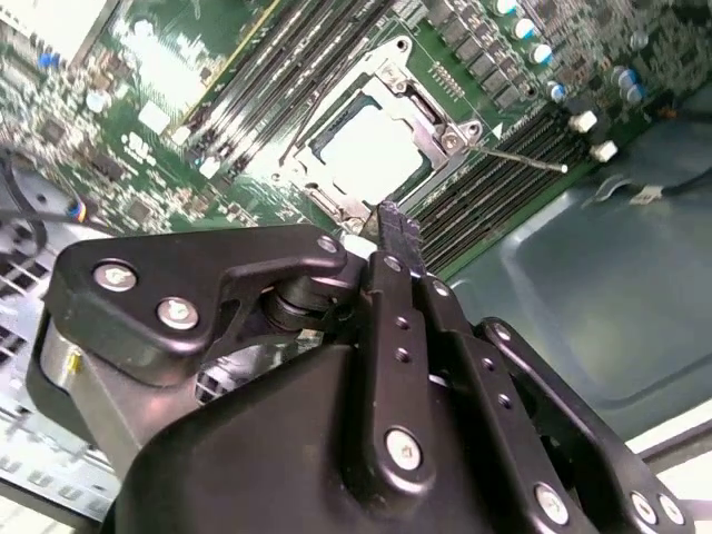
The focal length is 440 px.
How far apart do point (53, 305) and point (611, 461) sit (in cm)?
10.3

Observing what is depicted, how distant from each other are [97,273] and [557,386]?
9.9 cm

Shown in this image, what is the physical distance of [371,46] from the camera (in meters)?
0.211

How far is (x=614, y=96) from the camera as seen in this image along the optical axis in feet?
0.721

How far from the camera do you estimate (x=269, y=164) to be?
0.791 ft

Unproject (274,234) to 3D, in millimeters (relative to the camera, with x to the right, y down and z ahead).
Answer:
(-19, -7, 105)

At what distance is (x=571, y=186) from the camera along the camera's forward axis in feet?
0.800

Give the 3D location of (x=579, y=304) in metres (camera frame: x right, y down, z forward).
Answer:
(0.099, 0.017, 0.193)

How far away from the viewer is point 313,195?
0.803ft

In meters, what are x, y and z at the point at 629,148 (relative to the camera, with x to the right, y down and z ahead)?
(0.145, -0.061, 0.230)

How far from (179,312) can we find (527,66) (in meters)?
0.210

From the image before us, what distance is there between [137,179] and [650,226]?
261mm

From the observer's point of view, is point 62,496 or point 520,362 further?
point 62,496

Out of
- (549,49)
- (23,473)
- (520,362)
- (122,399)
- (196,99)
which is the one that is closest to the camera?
(122,399)

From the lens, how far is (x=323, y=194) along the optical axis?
0.244m

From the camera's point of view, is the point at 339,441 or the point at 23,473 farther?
the point at 23,473

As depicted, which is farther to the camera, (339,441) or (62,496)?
(62,496)

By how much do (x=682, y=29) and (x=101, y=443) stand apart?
0.273 meters

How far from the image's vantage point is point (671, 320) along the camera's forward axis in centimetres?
15.7

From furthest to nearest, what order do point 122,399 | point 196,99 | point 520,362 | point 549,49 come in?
point 196,99
point 549,49
point 520,362
point 122,399

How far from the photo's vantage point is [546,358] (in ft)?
0.608

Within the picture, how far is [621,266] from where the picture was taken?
0.189 metres

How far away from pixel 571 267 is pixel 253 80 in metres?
0.180
